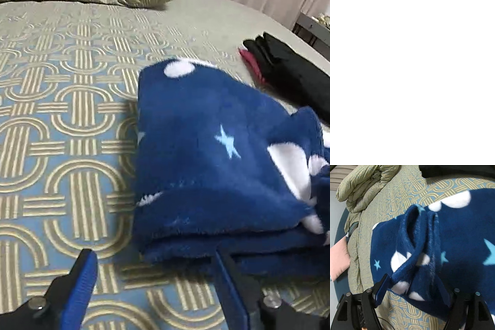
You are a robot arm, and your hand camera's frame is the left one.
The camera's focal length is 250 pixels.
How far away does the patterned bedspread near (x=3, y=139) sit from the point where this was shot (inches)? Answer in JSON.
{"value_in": 7.5}
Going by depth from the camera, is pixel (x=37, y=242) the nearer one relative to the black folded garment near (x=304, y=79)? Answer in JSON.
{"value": true}
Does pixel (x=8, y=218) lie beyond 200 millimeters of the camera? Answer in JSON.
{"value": false}
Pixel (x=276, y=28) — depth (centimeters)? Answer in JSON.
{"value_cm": 108.1}
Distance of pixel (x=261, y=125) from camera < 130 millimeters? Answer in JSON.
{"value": false}
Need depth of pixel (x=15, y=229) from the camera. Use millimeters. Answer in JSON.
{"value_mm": 142}
